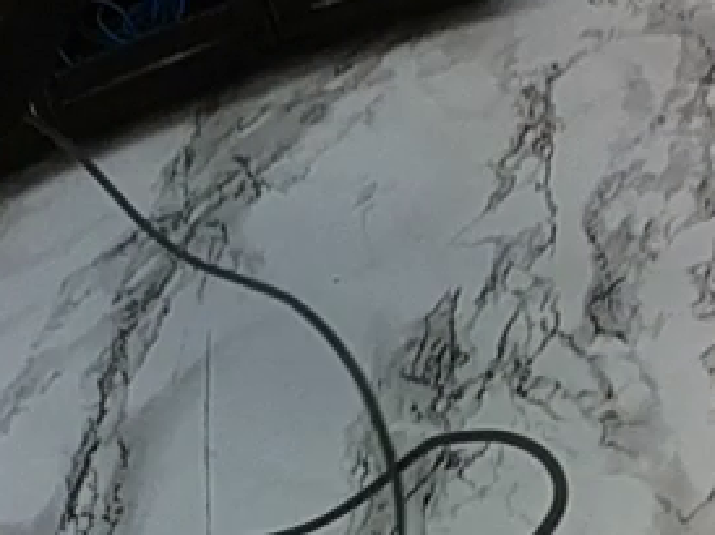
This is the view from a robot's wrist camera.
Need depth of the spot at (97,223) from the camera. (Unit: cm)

Approx. 37.8 cm.

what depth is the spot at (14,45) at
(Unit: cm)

Approx. 14.9 cm.

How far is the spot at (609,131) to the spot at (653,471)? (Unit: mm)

Approx. 155 mm.

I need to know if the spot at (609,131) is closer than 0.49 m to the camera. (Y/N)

Y.

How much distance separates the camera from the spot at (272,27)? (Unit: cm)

Approx. 39.9 cm.

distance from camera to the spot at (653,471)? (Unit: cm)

Approx. 22.1 cm.

